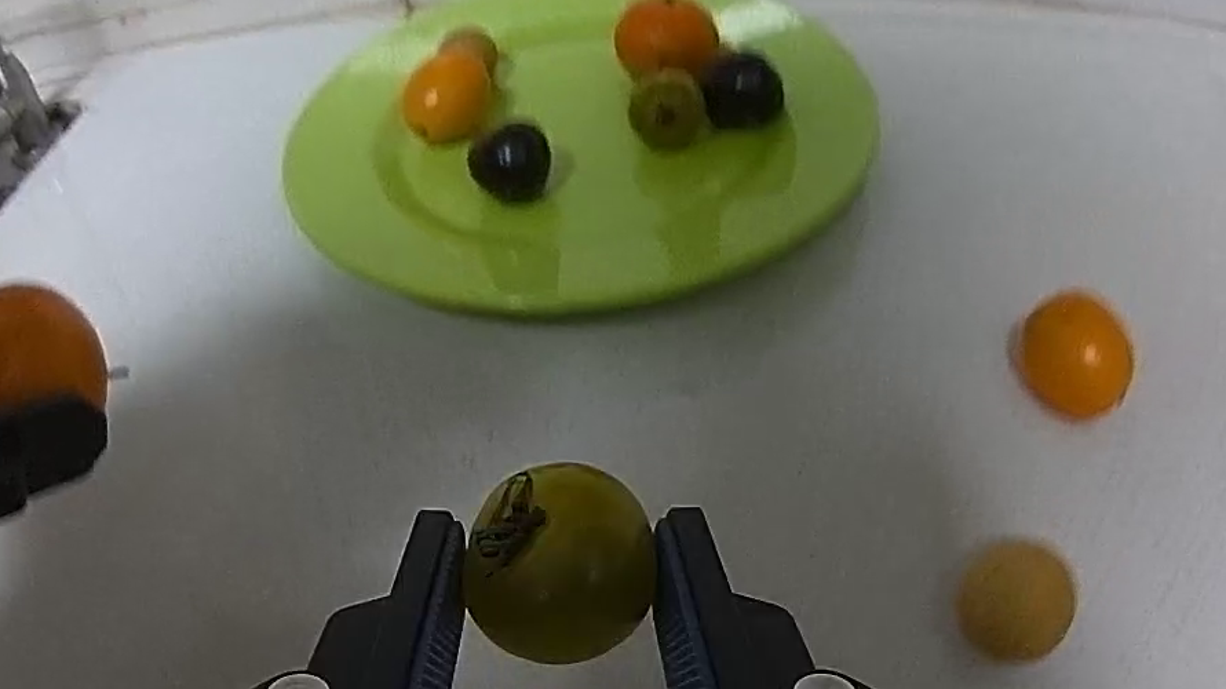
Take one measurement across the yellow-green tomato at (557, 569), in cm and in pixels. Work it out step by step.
Real size ≈ 2.9 cm
Endpoints: (557, 462), (557, 666)
Size in the image = 666 - 462 = 204 px
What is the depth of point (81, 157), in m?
0.37
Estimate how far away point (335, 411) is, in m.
0.24
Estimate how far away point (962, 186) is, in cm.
27.5
